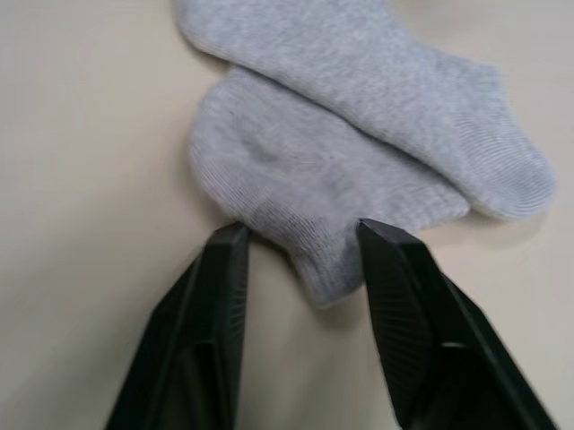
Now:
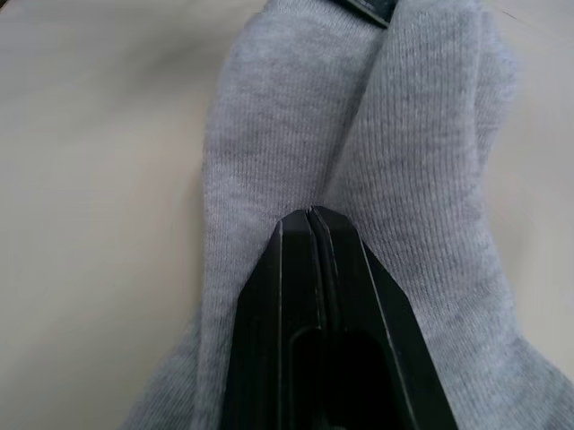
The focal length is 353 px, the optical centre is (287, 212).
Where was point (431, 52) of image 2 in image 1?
out of view
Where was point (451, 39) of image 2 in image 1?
out of view
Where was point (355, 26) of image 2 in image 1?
out of view
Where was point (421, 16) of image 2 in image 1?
out of view
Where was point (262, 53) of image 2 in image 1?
out of view
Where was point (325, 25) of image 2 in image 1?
out of view
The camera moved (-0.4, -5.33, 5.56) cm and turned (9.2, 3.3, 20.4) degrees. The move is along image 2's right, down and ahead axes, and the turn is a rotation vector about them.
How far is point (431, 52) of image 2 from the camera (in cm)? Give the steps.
In image 1: out of view, so can't triangulate
Depth by eye ≈ 7.7 cm
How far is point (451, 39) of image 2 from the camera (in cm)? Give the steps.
In image 1: out of view, so can't triangulate
Depth by eye ≈ 7.7 cm
